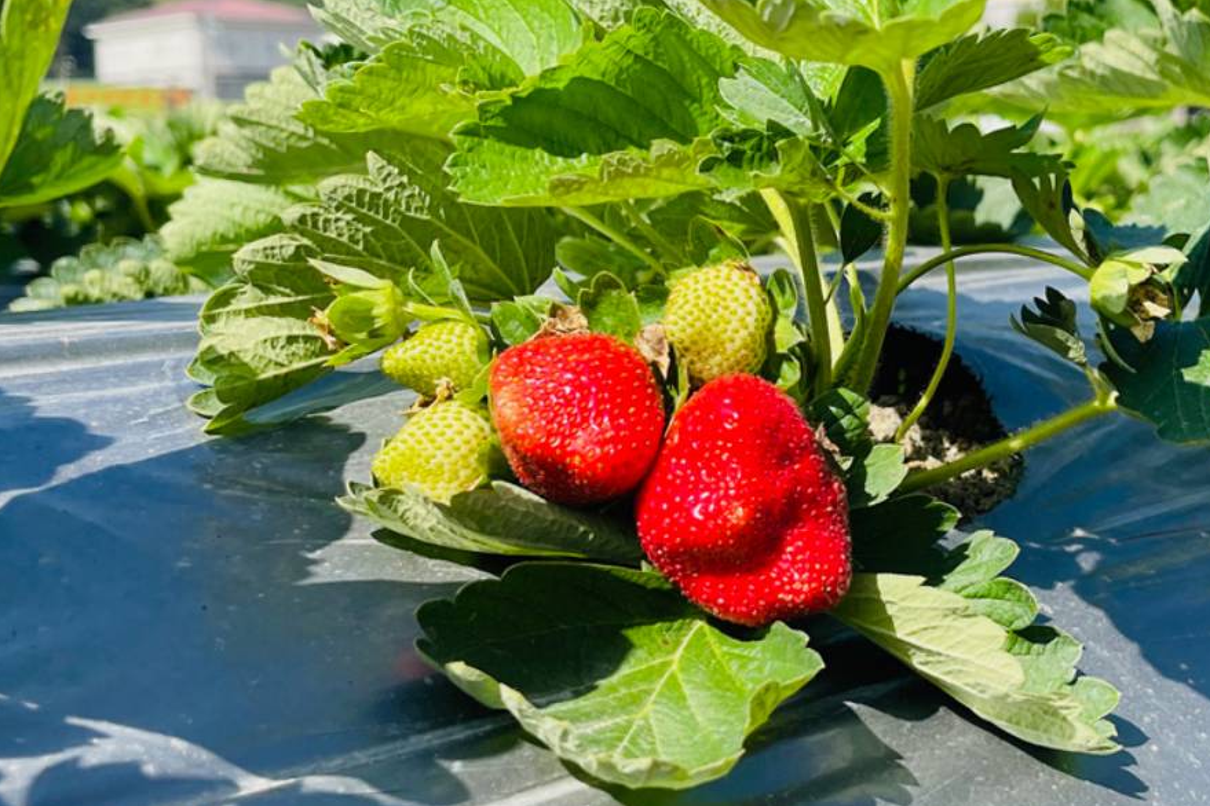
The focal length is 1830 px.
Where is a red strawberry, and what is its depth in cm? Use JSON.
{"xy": [748, 506], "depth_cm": 31.6}
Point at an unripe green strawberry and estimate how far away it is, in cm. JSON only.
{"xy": [719, 319], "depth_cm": 34.7}
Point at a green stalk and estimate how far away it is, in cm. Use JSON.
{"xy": [894, 226], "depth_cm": 35.3}
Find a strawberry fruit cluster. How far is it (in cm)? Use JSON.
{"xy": [625, 444], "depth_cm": 32.5}
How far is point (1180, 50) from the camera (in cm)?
51.7
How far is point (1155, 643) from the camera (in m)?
0.39
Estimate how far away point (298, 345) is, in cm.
37.8
